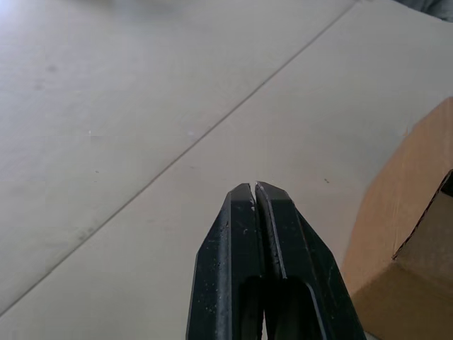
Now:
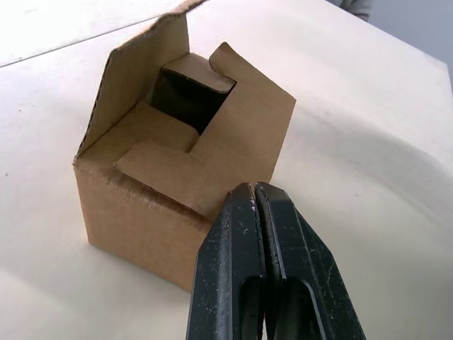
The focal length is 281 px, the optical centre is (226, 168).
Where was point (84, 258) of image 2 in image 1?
out of view
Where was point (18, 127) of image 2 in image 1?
hidden
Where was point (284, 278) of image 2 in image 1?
on the gripper
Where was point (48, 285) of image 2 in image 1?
out of view
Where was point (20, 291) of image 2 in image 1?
out of view
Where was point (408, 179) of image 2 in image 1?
out of view
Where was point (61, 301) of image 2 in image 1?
out of view
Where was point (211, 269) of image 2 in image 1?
on the gripper
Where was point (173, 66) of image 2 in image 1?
out of view
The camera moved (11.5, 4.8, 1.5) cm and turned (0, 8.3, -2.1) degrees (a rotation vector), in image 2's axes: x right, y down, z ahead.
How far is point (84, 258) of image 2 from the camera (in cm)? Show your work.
Same point in image 1: out of view, so can't triangulate
Estimated depth ≈ 12.4 cm
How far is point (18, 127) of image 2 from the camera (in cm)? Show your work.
Same point in image 1: hidden, so can't triangulate
Estimated depth ≈ 16.9 cm
